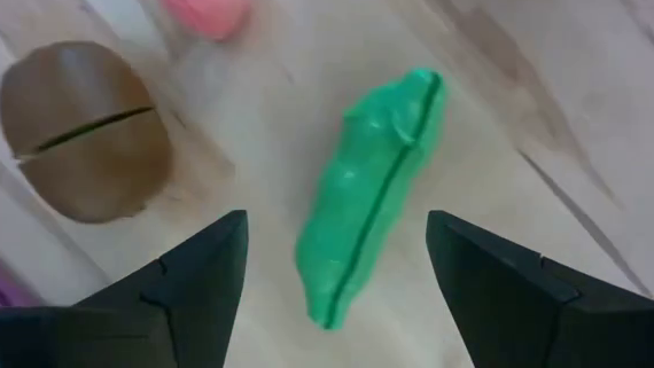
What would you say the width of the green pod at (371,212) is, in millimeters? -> 30 mm.
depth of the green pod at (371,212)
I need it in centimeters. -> 12.5 cm.
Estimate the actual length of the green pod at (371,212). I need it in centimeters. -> 8.9 cm.
